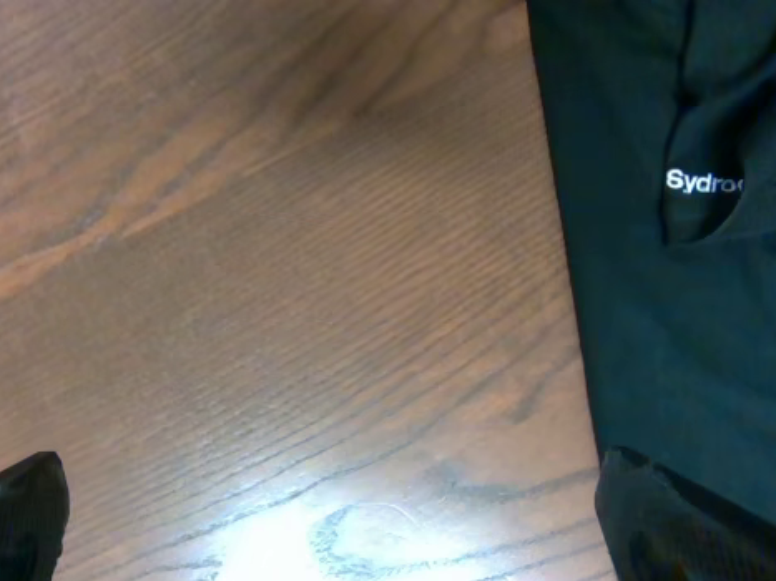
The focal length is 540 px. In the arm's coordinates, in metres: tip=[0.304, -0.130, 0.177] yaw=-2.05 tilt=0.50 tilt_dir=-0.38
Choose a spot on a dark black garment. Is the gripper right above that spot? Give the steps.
Dark black garment: pixel (703, 92)
Where the gripper would land: (348, 389)
Offset right in the image ≈ 0.173 m
Offset up in the image ≈ 0.146 m
Image right, in the arm's axes = (cos(yaw), sin(yaw)) = (cos(-2.05), sin(-2.05)) = (-0.461, -0.887)
Image up, in the arm's axes = (-sin(yaw), cos(yaw)) = (0.887, -0.461)
Move = offset right × image right + offset up × image up = 0.173 × (-0.461, -0.887) + 0.146 × (0.887, -0.461) = (0.050, -0.221) m
Target = tip + move = (0.304, -0.130) + (0.050, -0.221) = (0.354, -0.351) m
Distance to move = √(0.050² + (-0.221)²) = 0.227 m
Lined up (within 0.02 m)? 0.227 ≥ 0.02, so no
